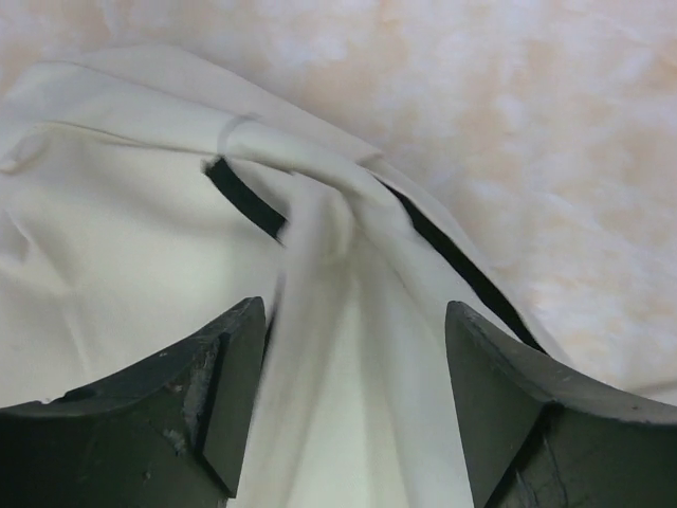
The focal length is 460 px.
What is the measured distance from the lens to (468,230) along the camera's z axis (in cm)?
31.1

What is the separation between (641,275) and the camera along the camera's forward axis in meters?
0.305

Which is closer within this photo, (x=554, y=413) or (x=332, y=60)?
(x=554, y=413)

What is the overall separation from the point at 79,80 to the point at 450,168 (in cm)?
23.4

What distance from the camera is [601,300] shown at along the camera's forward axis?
1.007 feet

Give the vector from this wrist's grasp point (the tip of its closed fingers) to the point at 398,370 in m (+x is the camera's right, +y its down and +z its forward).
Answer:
(0.025, 0.038, 0.076)

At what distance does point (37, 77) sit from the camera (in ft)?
0.892

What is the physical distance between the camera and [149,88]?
0.266m

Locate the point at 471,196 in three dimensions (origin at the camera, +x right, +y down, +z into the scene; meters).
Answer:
(0.091, -0.039, 0.310)

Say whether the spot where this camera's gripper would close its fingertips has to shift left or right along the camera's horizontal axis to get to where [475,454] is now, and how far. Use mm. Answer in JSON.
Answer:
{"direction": "right", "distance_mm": 29}

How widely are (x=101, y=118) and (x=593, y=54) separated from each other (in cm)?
31.4

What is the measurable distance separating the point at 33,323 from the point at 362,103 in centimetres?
24.2

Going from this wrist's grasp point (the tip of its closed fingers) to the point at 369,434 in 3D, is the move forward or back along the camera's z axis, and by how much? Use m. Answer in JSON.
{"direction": "forward", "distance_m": 0.081}

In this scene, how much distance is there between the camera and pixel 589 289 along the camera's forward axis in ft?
1.008

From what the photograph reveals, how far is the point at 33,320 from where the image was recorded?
0.262 meters

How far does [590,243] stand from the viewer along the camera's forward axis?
1.004 ft

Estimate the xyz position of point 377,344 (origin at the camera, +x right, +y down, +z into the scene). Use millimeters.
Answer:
(20, 46, 232)

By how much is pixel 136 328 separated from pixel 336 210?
0.129m

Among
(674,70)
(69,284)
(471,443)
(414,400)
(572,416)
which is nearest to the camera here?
(572,416)

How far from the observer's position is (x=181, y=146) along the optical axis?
0.246 metres

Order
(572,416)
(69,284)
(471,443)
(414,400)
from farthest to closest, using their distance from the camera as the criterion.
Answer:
1. (69,284)
2. (414,400)
3. (471,443)
4. (572,416)

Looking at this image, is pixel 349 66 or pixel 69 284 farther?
pixel 349 66

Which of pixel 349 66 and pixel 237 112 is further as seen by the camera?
pixel 349 66

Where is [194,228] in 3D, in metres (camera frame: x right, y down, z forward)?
(-0.078, -0.014, 0.250)

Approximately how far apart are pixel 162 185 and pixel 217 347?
0.176 metres

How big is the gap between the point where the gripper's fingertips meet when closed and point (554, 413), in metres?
0.087

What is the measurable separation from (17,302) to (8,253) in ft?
0.093
